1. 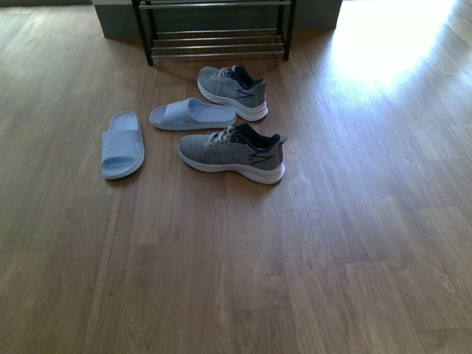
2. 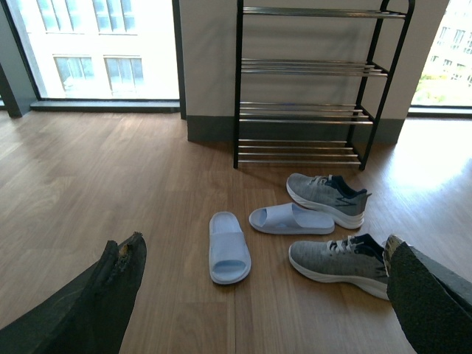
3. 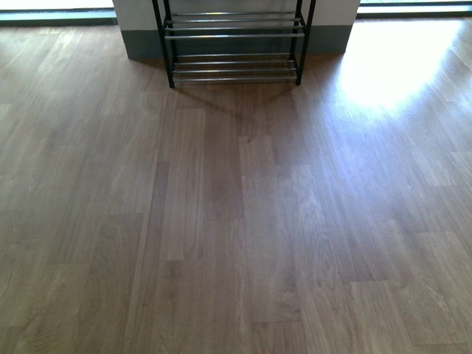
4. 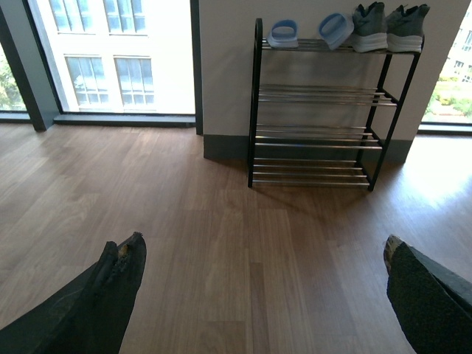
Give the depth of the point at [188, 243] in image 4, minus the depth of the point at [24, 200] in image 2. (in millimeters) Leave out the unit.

-133

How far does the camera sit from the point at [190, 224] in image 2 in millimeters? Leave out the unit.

832

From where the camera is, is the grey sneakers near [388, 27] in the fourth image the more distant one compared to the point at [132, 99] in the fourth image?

no

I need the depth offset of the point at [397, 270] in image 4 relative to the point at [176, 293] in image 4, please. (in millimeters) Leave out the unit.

-586

